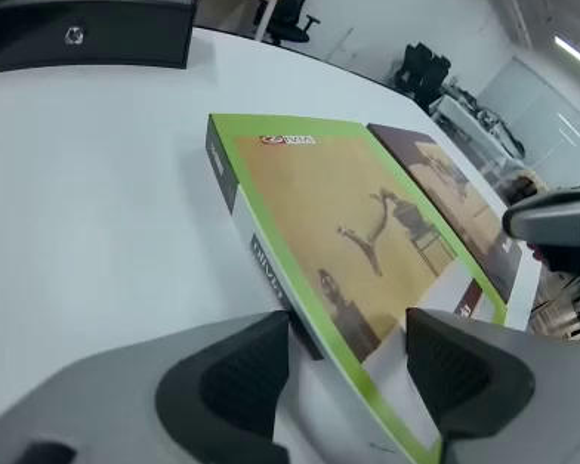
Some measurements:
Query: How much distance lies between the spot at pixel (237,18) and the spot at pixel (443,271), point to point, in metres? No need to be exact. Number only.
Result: 3.2
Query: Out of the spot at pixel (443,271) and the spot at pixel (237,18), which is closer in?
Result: spot at pixel (443,271)
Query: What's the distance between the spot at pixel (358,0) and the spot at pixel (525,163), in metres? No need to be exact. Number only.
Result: 4.4
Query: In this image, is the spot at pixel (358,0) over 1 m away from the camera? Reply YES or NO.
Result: YES
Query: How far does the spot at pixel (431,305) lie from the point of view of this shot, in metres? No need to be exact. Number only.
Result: 0.1
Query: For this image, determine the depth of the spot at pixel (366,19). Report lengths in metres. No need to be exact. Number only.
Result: 2.1
